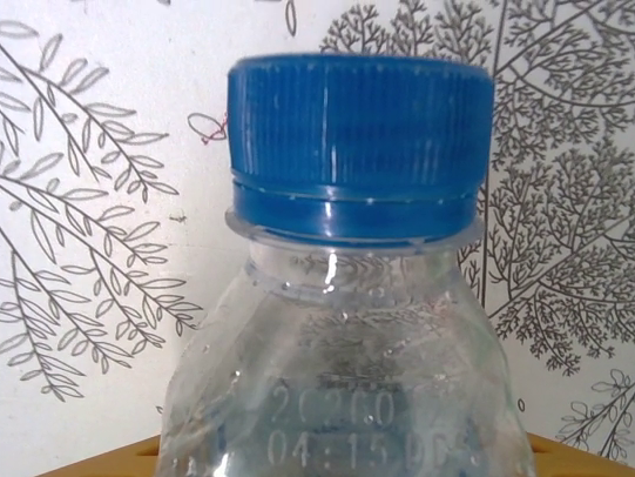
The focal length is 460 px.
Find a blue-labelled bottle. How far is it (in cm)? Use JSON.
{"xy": [343, 429], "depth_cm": 5.9}
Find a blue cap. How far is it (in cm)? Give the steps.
Pixel: (360, 149)
Edge pixels: (355, 241), (362, 55)
Size in pixels = sqrt((362 - 355)^2 + (241 - 55)^2) = 186 px
Real size: about 2.2 cm
Depth = focal length * real size / size in pixels = 460 * 2.2 / 186 = 5.4 cm
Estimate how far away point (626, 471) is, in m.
0.071
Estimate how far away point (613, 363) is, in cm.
11.1
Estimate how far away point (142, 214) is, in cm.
9.2
